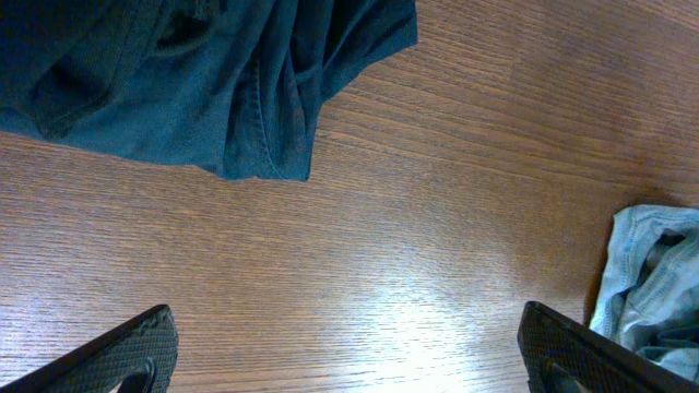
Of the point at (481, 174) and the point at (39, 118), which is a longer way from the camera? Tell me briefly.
The point at (481, 174) is further.
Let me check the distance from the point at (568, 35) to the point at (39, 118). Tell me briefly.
0.240 m
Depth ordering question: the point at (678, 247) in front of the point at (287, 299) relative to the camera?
No
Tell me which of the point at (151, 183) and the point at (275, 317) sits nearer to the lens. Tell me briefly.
I'd say the point at (151, 183).
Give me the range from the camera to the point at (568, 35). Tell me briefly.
I'd estimate 0.195 m.
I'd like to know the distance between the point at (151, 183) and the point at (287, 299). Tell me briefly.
~0.094 m
